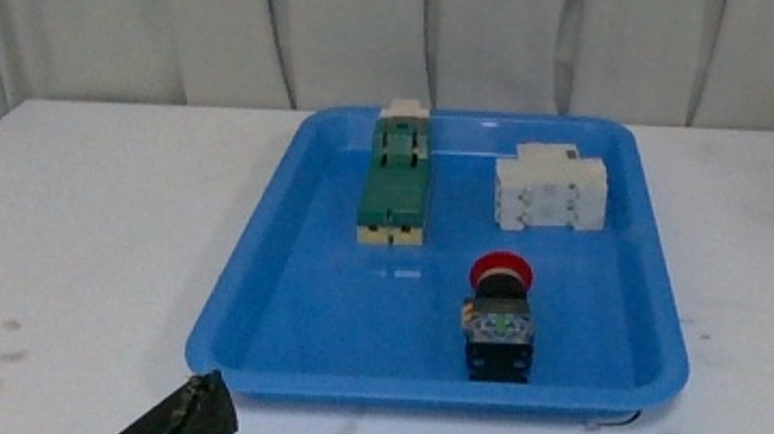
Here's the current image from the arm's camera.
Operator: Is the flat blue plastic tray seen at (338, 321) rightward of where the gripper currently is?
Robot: No.
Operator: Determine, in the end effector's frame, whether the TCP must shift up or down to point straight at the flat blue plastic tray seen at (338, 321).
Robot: Shift down.
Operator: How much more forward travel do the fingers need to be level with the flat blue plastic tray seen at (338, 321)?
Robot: 329 mm in the pointing direction.
